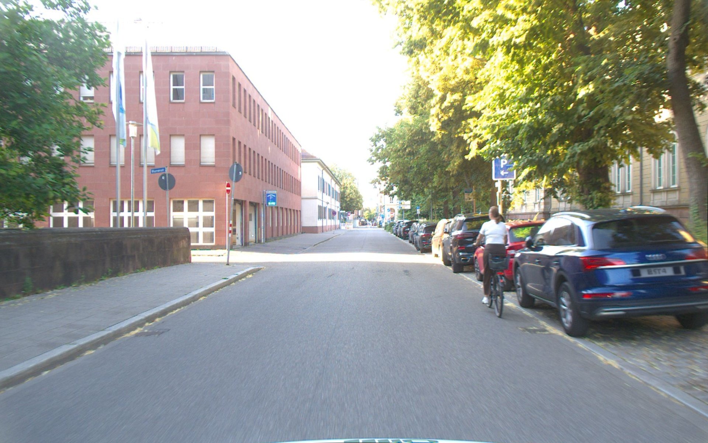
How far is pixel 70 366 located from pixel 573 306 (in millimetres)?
6546

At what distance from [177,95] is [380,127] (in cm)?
1918

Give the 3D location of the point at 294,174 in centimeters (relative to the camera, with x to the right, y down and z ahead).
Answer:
(-643, -406, 5854)

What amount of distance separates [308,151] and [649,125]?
55.7 metres

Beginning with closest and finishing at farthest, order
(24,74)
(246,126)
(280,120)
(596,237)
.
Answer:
(596,237)
(24,74)
(246,126)
(280,120)

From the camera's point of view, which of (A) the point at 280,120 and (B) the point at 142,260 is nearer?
(B) the point at 142,260

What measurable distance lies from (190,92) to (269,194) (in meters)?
10.6

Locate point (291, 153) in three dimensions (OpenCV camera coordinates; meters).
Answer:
(-6.54, -5.84, 56.62)

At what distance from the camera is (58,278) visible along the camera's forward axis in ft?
39.3

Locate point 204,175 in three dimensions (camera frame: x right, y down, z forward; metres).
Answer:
(-7.77, -2.01, 29.69)

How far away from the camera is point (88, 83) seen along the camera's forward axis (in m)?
13.0

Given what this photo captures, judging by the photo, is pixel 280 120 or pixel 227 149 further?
pixel 280 120

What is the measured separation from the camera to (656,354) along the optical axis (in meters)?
6.92

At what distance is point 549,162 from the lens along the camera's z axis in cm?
1860

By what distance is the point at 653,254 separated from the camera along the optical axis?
24.6 ft

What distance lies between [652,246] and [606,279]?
828mm

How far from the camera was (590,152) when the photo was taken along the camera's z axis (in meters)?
17.1

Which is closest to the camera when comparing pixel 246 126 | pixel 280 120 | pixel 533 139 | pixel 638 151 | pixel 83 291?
pixel 83 291

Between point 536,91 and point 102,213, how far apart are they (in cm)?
2176

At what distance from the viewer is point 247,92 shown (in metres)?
34.2

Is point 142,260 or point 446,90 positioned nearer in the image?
point 142,260

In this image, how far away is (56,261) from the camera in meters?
11.9

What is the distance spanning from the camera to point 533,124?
59.1 feet
